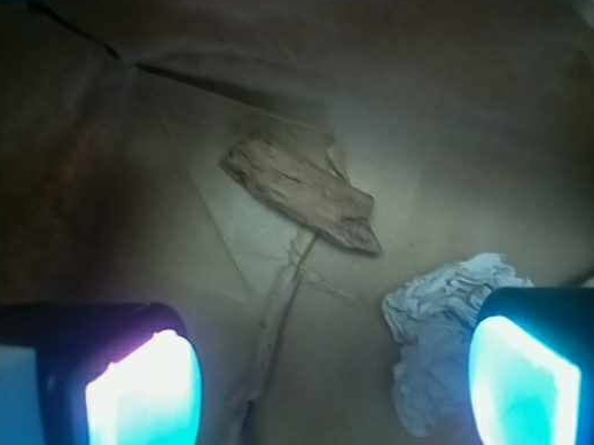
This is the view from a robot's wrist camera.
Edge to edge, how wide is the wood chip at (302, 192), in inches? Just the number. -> 0.8
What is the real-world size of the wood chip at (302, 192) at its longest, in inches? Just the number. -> 2.5
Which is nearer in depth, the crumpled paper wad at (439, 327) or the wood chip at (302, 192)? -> crumpled paper wad
